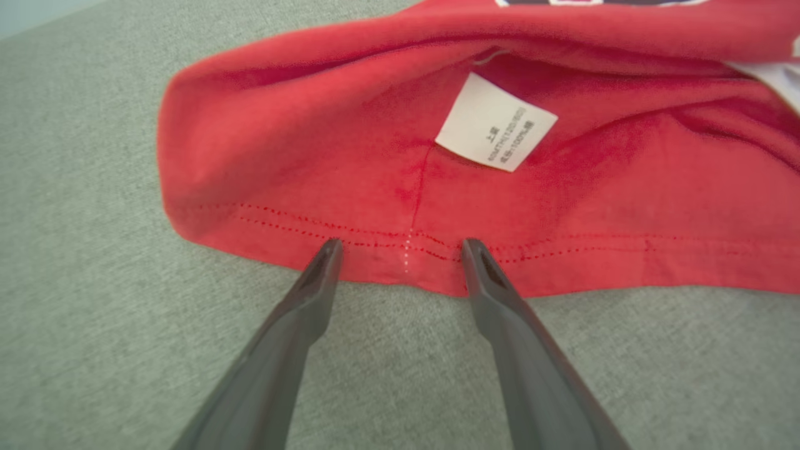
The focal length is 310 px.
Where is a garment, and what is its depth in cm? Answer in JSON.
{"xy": [648, 200], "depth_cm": 9.6}
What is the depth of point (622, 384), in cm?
9.0
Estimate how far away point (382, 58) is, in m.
0.075
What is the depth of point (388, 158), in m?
0.102
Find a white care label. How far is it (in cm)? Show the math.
Position in the image: (495, 127)
Edges: (452, 107), (533, 148)
Apparent size = sqrt((533 - 452)^2 + (148 - 107)^2) = 91 px
Physical size ≈ 2.9 cm
Depth = focal length * physical size / apparent size = 310 * 2.9 / 91 = 9.9 cm
